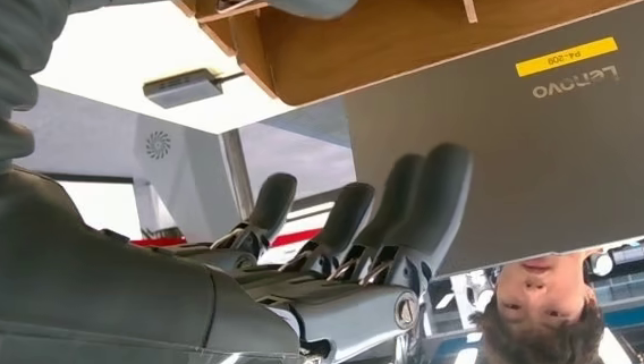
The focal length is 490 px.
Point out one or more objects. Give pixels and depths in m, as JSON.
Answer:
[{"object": "box", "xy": [500, 9], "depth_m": 0.211}]

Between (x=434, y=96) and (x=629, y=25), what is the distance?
16.0cm

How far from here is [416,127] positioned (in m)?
0.40

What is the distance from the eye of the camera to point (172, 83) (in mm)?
538

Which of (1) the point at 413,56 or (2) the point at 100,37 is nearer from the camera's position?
(1) the point at 413,56

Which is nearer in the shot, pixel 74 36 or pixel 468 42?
pixel 468 42

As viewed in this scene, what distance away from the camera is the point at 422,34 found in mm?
223

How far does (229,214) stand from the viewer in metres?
1.61

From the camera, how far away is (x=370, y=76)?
23.1 cm

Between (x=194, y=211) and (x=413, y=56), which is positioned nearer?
(x=413, y=56)

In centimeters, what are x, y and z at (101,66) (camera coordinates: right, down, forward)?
(-20.9, -11.1, 48.3)

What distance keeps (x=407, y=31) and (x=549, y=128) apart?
18.9cm

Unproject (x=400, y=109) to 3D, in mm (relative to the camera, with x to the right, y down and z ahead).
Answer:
(69, -63, 417)

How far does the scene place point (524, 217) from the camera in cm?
34.3

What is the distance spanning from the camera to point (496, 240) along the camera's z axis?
346 millimetres

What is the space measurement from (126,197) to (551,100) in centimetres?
419.1

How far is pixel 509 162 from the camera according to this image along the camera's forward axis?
0.36 metres

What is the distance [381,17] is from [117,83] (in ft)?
1.25
